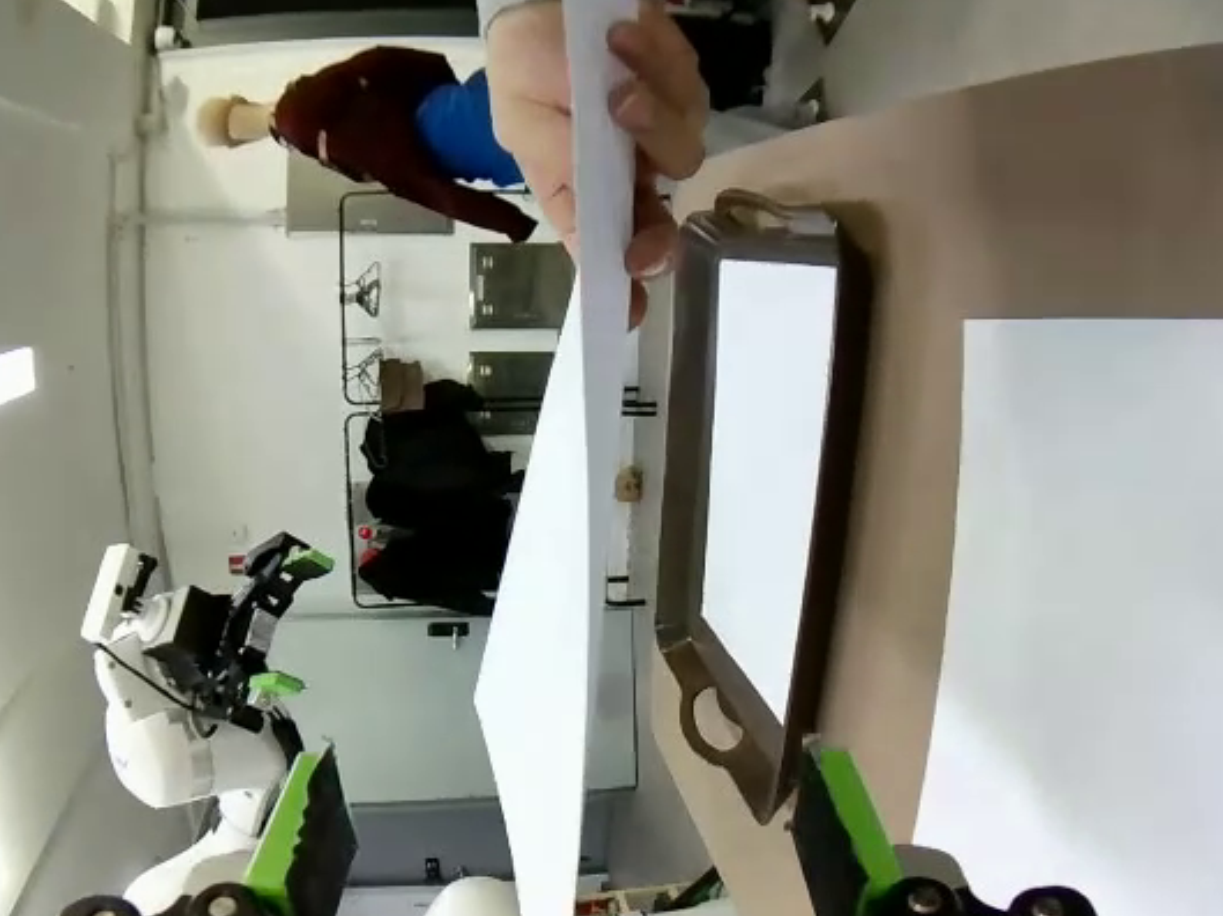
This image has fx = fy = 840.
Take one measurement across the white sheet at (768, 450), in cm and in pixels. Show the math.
Physical size ≈ 29.7 cm
Edge pixels: (756, 689), (778, 264)
Size in the image = √((778 − 756)² + (689 − 264)²) = 426 px
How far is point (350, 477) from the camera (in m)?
4.126
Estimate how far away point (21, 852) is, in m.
2.352
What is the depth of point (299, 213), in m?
3.733
